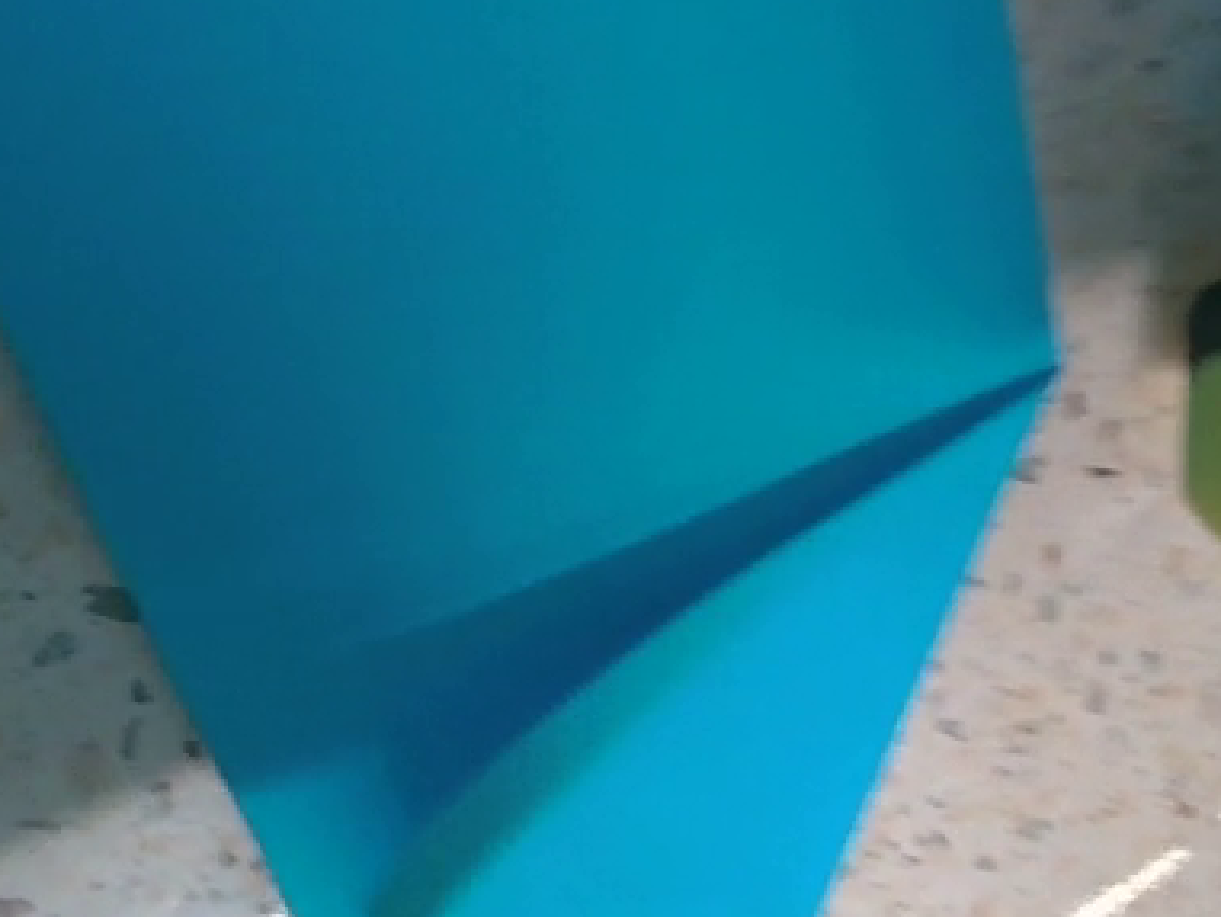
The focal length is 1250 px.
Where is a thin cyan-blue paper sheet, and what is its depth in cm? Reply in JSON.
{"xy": [482, 184], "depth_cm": 11.2}
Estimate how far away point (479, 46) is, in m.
0.11
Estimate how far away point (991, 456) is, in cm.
14.6
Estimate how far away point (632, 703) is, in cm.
13.0
